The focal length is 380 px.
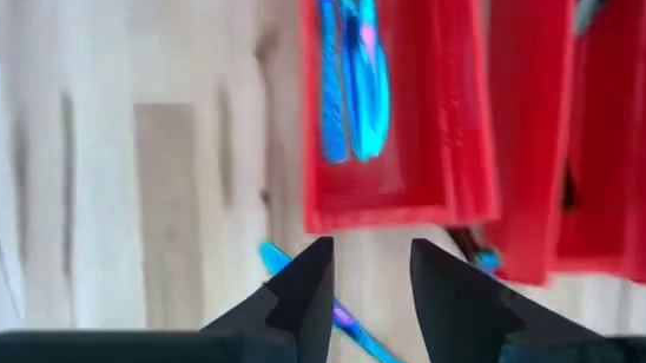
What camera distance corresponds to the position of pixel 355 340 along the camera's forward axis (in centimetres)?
30.6

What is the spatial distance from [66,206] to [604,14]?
0.421 meters

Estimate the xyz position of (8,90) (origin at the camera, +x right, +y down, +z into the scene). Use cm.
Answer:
(-22.3, -6.5, 28.1)

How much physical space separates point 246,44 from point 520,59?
0.189m

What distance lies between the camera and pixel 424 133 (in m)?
0.281

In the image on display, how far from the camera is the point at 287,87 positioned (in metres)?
0.289

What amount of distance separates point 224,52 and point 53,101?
12.8 centimetres

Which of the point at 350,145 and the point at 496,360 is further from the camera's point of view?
the point at 350,145

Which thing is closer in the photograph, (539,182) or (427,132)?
(539,182)

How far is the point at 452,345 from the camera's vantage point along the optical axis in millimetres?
76

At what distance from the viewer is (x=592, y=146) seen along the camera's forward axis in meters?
0.285

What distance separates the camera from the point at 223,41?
0.932 feet

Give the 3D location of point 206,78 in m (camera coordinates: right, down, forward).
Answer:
(-0.085, -0.075, 0.286)

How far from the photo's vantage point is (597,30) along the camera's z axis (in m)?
0.281

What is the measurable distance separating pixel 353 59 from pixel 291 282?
0.232 meters

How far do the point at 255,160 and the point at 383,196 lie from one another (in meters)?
0.100

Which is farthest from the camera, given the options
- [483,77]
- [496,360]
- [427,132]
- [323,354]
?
[427,132]

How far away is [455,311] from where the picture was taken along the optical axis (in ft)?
0.243

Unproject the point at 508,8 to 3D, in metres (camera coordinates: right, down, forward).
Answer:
(0.131, -0.122, 0.267)

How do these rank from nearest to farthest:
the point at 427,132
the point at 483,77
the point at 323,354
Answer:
the point at 323,354, the point at 483,77, the point at 427,132

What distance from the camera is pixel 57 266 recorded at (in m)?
0.292

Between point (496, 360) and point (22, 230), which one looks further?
point (22, 230)

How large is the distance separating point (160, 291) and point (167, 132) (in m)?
0.121
